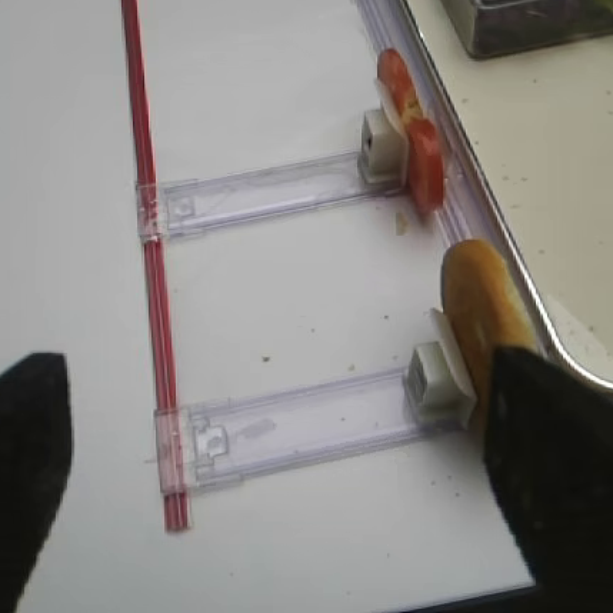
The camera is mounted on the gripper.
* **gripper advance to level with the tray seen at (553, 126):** 308 mm
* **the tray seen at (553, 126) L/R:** Right
